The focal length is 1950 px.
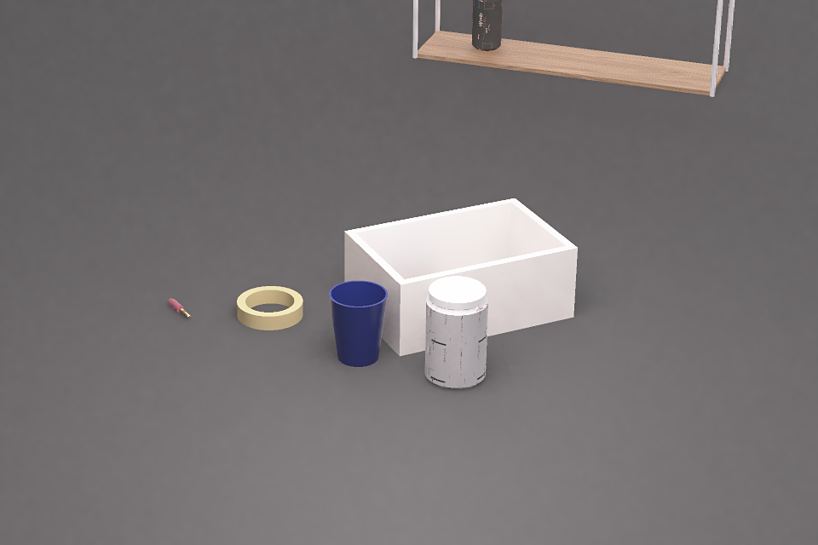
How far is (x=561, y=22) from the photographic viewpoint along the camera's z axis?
425.1cm

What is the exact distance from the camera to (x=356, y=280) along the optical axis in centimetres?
289.1

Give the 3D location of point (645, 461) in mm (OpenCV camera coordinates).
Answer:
(322, 258, 2650)

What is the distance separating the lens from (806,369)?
288.6cm

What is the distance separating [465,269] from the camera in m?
2.898

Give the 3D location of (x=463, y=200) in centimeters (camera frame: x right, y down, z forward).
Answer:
(9.5, -12.6, 340.8)

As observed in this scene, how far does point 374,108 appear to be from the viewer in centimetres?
378.7

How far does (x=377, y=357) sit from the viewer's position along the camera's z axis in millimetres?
2890

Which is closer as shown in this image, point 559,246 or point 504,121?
point 559,246

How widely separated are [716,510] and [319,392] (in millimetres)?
606

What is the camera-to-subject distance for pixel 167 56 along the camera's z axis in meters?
4.030

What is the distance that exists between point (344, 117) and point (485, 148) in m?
0.301

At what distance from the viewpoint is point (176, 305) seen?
3.018 m

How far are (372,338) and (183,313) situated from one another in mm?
331

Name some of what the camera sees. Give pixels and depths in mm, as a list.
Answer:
- cup [358, 321]: 2828 mm

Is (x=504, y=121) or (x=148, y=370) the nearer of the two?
(x=148, y=370)

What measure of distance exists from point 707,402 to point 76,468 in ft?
2.945

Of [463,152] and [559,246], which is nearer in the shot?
[559,246]
